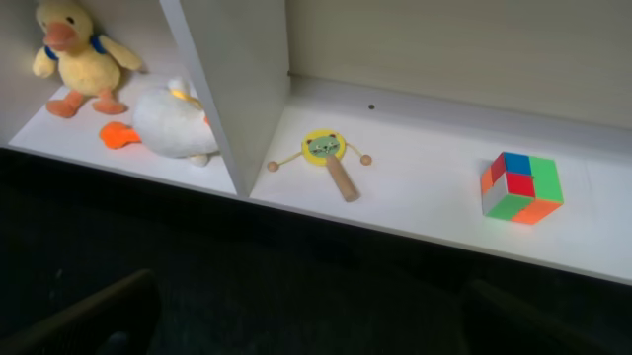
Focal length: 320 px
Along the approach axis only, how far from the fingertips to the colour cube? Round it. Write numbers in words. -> Nineteen centimetres
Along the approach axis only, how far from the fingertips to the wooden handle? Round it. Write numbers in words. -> Twenty-two centimetres
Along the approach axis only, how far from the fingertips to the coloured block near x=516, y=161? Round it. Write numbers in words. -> Twenty-two centimetres
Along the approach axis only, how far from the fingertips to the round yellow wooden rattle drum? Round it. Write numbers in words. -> Twenty-eight centimetres
